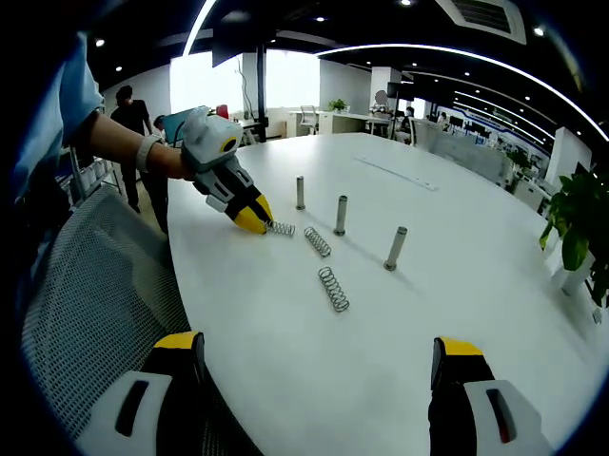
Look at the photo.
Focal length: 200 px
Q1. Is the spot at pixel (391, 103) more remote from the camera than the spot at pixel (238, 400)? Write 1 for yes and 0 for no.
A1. 1

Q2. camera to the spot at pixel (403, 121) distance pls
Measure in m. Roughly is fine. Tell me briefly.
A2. 3.0 meters from the camera.

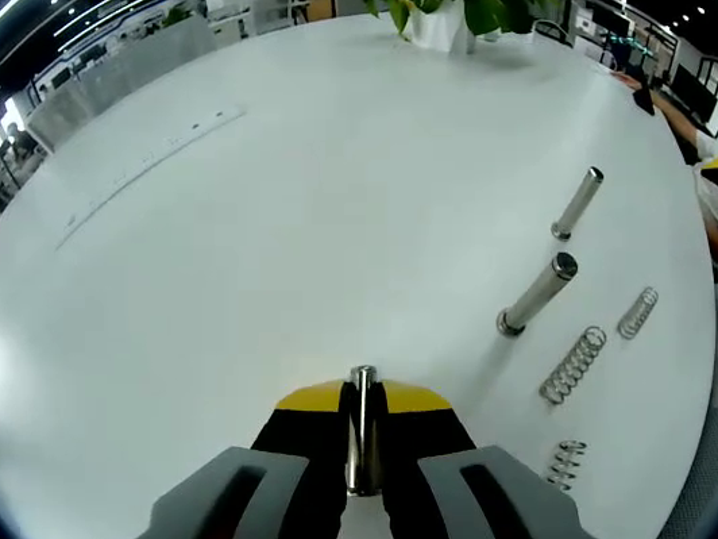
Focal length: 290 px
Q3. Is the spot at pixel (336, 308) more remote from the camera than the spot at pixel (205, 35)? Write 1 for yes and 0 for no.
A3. 0

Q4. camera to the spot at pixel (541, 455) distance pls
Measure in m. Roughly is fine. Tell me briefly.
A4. 0.1 meters from the camera.

